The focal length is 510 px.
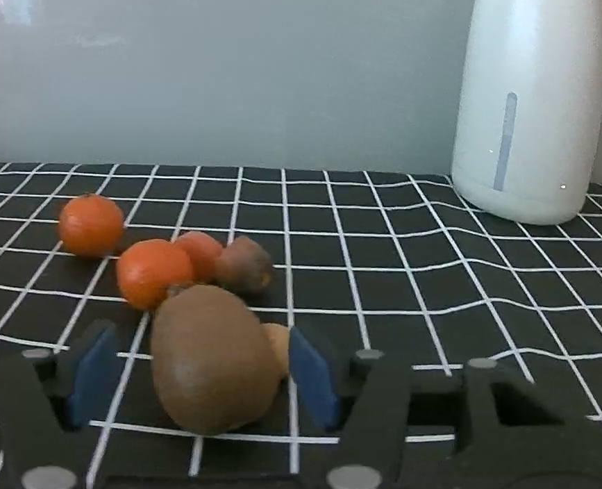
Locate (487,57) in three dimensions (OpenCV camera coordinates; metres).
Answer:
(0.149, -0.139, 0.364)

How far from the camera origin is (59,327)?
242mm

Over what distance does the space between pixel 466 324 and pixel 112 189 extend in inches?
11.59

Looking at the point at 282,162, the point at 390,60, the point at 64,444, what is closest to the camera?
the point at 64,444

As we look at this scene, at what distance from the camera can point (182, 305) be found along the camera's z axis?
0.196 metres

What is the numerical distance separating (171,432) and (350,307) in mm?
126

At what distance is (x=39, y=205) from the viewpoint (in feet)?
1.201

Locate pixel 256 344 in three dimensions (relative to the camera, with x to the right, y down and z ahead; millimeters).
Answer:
(-16, 38, 192)

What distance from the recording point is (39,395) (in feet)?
0.237

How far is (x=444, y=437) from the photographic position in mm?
190

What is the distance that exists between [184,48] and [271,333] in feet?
1.037

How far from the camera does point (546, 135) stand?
0.356 metres

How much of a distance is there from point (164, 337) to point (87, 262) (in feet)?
0.462

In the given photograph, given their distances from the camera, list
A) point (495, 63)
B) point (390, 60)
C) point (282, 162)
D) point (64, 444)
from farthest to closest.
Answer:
point (282, 162) → point (390, 60) → point (495, 63) → point (64, 444)

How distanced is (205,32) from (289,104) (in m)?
0.101

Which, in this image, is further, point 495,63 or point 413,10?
point 413,10

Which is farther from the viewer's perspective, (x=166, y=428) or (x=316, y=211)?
(x=316, y=211)

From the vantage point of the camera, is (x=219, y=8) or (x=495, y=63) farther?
(x=219, y=8)

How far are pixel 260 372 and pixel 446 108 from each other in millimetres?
366

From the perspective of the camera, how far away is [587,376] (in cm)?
23.6

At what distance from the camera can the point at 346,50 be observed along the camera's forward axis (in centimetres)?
44.4

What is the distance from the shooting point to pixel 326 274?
12.31 inches

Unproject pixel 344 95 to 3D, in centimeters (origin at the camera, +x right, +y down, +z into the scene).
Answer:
(4.3, -13.6, 46.2)
